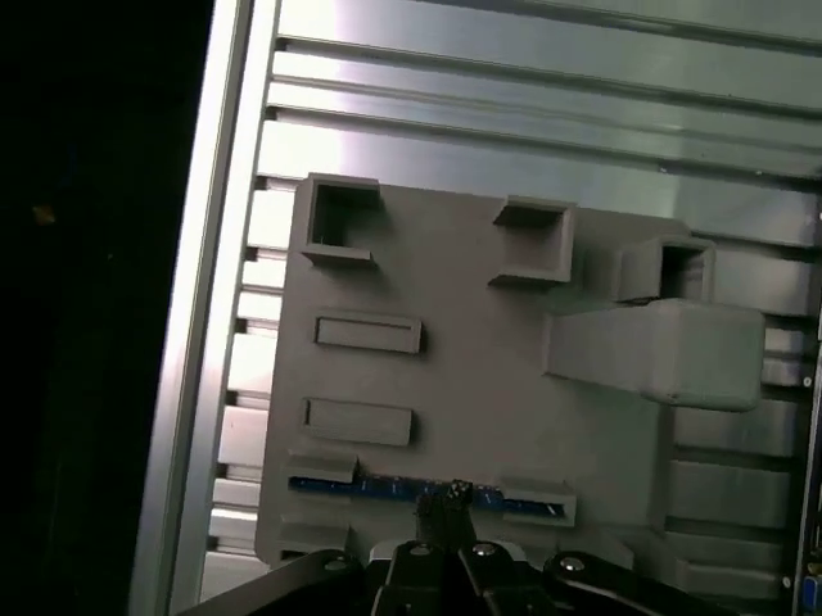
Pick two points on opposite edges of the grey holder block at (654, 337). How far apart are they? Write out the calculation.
Actual span ≈ 2.7 cm
Opposite edges: (649, 398), (658, 301)
Span in the image = √((658 − 649)² + (398 − 301)²) = 97 px
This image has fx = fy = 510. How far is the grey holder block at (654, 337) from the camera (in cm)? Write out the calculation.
Distance from the camera = focal length × actual span ÷ span in the image = 510 × 2.7 ÷ 97 = 14.2 cm
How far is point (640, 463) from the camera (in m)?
0.273
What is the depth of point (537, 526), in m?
0.269
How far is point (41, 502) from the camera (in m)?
1.033
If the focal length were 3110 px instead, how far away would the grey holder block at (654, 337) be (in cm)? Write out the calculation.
Distance from the camera = focal length × actual span ÷ span in the image = 3110 × 2.7 ÷ 97 = 86.6 cm
